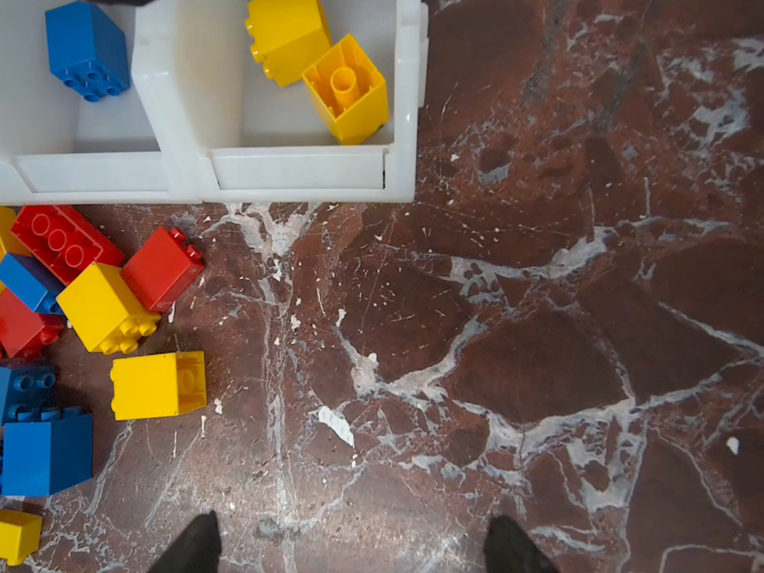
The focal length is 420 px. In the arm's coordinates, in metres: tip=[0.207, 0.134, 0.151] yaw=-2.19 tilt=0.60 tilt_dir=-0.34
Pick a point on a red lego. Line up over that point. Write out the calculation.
Red lego: at (164, 268)
Spot straight below the gripper: (391, 420)
Offset right in the image ≈ -0.133 m
Offset up in the image ≈ 0.083 m
Image right, in the arm's axes = (cos(yaw), sin(yaw)) = (cos(-2.19), sin(-2.19)) = (-0.580, -0.814)
Image up, in the arm's axes = (-sin(yaw), cos(yaw)) = (0.814, -0.580)
Move = offset right × image right + offset up × image up = -0.133 × (-0.580, -0.814) + 0.083 × (0.814, -0.580) = (0.145, 0.060) m
Goal = tip + move = (0.207, 0.134) + (0.145, 0.060) = (0.352, 0.194) m
Length of the move = √(0.145² + 0.060²) = 0.157 m
Already lined up (within 0.02 m)? 0.157 ≥ 0.02, so no
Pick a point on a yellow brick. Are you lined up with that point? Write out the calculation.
Yellow brick: at (107, 314)
Spot straight below the gripper: (391, 420)
Offset right in the image ≈ -0.158 m
Offset up in the image ≈ 0.057 m
Image right, in the arm's axes = (cos(yaw), sin(yaw)) = (cos(-2.19), sin(-2.19)) = (-0.580, -0.814)
Image up, in the arm's axes = (-sin(yaw), cos(yaw)) = (0.814, -0.580)
Move = offset right × image right + offset up × image up = -0.158 × (-0.580, -0.814) + 0.057 × (0.814, -0.580) = (0.138, 0.096) m
Goal = tip + move = (0.207, 0.134) + (0.138, 0.096) = (0.345, 0.230) m
Length of the move = √(0.138² + 0.096²) = 0.168 m
Lined up (within 0.02 m)? 0.168 ≥ 0.02, so no
